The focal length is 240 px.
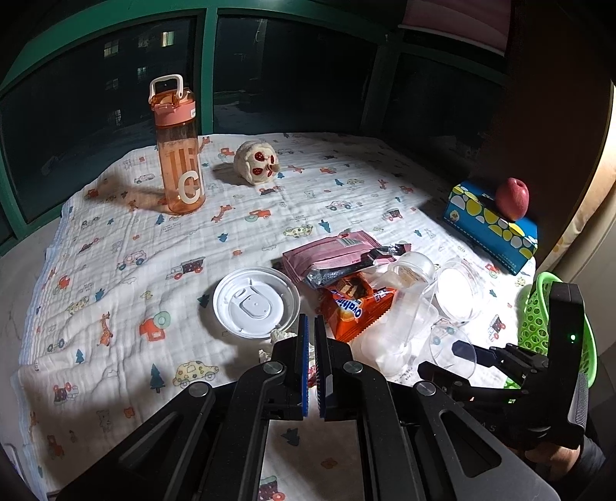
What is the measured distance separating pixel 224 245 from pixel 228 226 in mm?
41

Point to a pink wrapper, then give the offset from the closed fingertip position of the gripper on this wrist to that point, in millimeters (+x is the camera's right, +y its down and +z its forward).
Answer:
[331,254], offset (29, -43, 154)

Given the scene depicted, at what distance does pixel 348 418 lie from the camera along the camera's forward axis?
0.067 m

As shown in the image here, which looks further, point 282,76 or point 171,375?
point 282,76

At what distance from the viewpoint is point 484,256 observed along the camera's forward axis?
38.6 centimetres

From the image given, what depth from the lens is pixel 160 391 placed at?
0.586ft

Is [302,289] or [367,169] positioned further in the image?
[367,169]

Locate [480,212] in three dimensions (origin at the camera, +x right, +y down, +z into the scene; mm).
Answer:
(346, -98, 374)

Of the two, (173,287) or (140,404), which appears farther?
(173,287)

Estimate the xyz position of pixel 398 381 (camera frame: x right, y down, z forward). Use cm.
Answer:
(9.8, 12.8, 21.8)

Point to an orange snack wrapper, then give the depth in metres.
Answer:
(354, 308), 0.220 metres

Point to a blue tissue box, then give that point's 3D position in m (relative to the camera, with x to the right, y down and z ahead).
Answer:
(489, 227), at (0.364, -0.068, 0.368)

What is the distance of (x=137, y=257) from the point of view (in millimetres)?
291

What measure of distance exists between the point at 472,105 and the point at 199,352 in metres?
0.872

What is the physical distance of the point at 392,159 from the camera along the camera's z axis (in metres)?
0.677

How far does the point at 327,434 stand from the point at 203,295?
0.683 feet

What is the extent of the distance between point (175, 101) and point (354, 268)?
331 millimetres

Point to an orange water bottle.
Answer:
[179, 154]

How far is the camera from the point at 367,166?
1.988 feet

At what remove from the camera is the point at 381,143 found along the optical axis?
0.759m

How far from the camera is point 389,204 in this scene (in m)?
0.469

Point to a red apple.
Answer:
[512,199]

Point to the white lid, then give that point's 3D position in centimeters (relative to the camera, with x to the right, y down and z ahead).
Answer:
(256,303), at (-5.8, 4.7, 26.4)
